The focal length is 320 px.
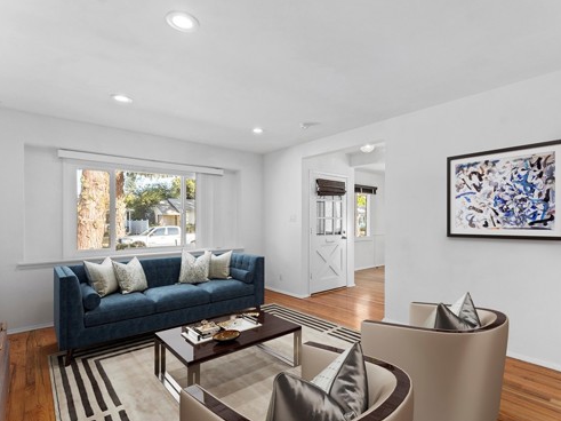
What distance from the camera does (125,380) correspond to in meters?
2.64

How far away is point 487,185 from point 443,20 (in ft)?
5.51

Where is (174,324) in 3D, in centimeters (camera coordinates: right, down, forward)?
(-116, 127, 371)

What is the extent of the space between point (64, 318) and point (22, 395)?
660 mm

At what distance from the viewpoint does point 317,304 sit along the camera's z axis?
477cm

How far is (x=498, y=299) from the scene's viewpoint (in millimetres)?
2862

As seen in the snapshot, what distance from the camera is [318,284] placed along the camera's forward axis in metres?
5.50

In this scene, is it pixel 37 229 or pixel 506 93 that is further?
pixel 37 229

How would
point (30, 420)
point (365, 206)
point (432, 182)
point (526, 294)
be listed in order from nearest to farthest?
point (30, 420) < point (526, 294) < point (432, 182) < point (365, 206)

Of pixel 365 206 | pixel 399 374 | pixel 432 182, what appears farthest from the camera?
pixel 365 206

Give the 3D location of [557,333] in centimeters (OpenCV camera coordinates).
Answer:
(233, 103, 251)

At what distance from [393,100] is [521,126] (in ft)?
3.91

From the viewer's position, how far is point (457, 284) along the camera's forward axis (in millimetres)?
3160

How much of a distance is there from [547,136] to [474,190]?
73cm

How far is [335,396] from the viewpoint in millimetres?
994

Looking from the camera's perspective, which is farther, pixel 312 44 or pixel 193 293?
pixel 193 293

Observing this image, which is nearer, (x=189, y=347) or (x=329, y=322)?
(x=189, y=347)

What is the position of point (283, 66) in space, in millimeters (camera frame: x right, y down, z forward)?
(41, -1162, 2657)

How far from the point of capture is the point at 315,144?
4.97 metres

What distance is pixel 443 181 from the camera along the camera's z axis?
330cm

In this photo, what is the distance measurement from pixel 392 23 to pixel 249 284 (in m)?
3.35

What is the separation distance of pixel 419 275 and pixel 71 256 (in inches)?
165

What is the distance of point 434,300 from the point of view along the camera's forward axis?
10.9ft
